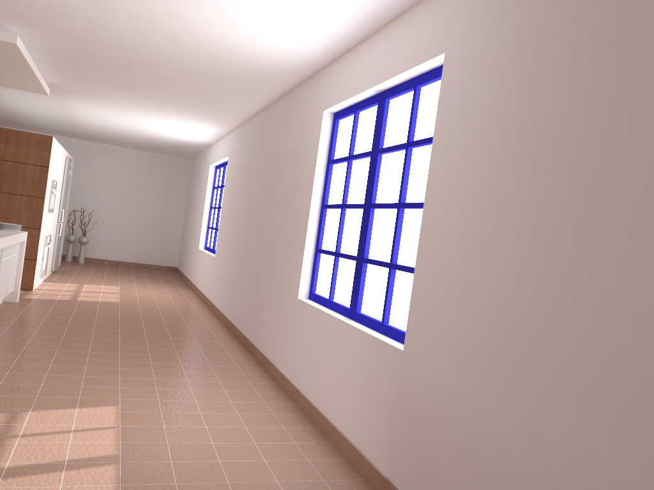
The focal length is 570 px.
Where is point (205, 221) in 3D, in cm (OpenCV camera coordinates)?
(-207, -41, 965)

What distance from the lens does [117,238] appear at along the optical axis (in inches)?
472

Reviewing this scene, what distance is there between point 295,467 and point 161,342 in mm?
2800

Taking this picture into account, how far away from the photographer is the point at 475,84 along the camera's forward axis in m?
2.41

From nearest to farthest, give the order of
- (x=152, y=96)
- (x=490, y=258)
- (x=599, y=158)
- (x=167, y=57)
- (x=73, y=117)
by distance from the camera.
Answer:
(x=599, y=158) → (x=490, y=258) → (x=167, y=57) → (x=152, y=96) → (x=73, y=117)

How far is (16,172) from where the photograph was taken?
711cm

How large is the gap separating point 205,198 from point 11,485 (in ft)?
24.9

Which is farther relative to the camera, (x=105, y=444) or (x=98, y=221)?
(x=98, y=221)

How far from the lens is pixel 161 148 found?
11.3m

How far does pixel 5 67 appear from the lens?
530 cm

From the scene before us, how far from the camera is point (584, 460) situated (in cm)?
164

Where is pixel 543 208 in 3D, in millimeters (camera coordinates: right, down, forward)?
(738, -125, 1932)

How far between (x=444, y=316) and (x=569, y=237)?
745mm

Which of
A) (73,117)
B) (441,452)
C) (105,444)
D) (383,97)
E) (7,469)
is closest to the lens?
(441,452)

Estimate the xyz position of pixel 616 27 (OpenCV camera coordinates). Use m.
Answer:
(0.89, -0.66, 1.73)

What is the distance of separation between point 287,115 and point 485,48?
10.1 ft

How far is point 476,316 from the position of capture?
220 cm

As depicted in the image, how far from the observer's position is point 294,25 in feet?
11.7

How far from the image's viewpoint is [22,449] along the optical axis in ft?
8.82

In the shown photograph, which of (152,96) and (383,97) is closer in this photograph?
(383,97)

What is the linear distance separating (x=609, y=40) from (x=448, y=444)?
158 cm

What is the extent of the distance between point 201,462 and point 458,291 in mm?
1543

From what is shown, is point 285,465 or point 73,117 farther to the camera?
point 73,117
